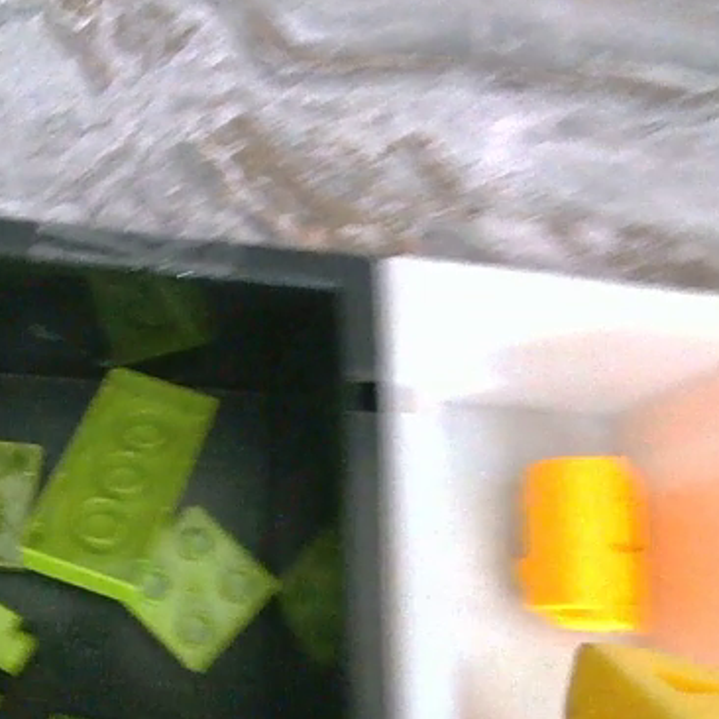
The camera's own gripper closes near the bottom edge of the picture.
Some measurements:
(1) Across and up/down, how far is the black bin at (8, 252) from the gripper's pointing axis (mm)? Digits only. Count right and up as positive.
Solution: (-54, 30)
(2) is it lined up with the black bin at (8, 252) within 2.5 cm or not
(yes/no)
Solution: no
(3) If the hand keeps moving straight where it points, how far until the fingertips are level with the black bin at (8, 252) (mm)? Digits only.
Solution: 89
